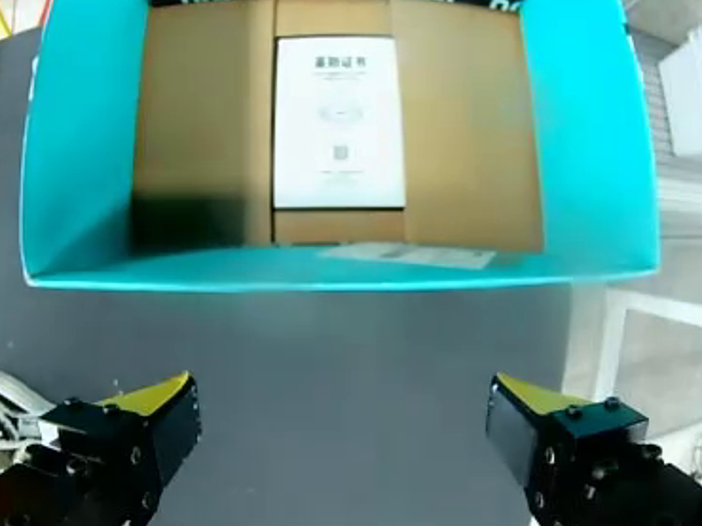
1. Judging by the image, how wide do you think the white label @ column 338, row 135 is? Answer in centimetres. A rough figure will do. Say it as you would aloud.
Eleven centimetres.
2. How far is the white label @ column 338, row 135 from me, looking through this camera? Answer in centimetres. A rough figure will do. Say it as you would aloud.
Thirty-five centimetres.
